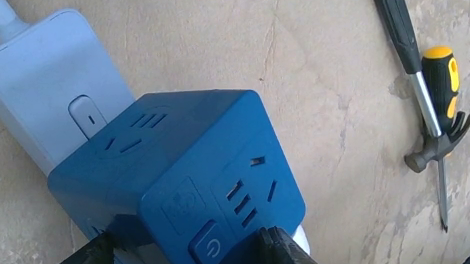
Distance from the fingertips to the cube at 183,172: 35 millimeters.
